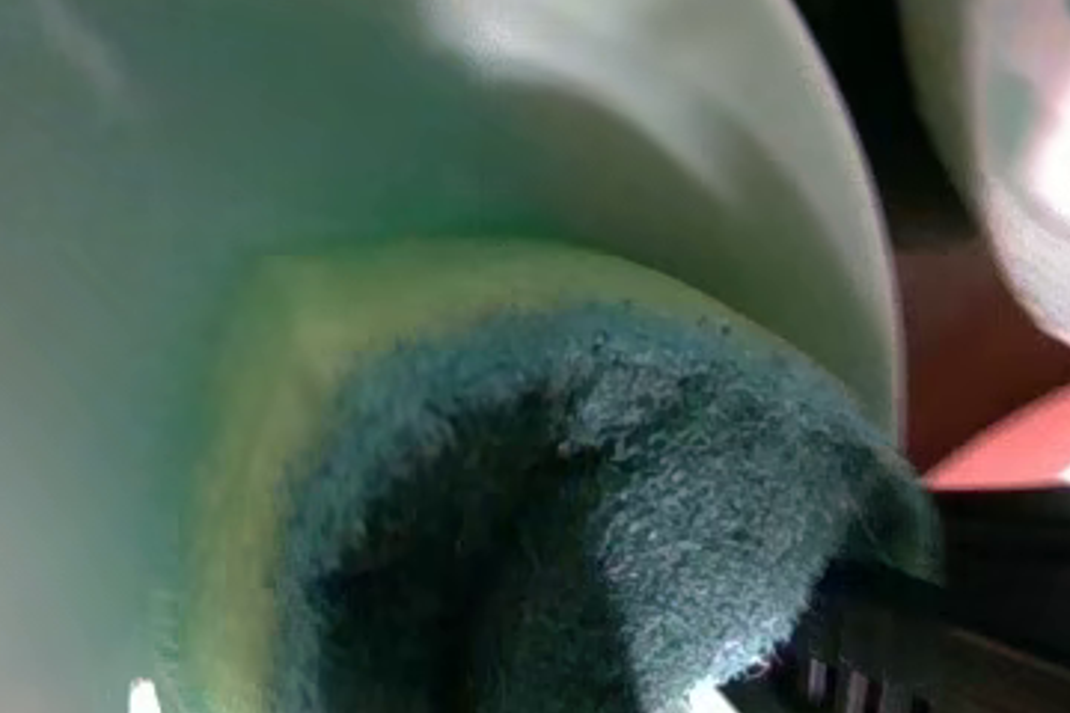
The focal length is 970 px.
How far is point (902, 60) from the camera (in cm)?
10.0
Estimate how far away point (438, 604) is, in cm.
8.6
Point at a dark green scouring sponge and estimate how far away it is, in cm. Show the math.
Position in the image: (542, 479)
Opposite edges: (212, 387), (712, 681)
Size in pixels = √((712 - 212)² + (681 - 387)²) = 580 px
True size ≈ 5.2 cm
Depth = focal length · true size / size in pixels = 970 · 5.2 / 580 = 8.7 cm
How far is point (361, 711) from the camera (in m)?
0.087
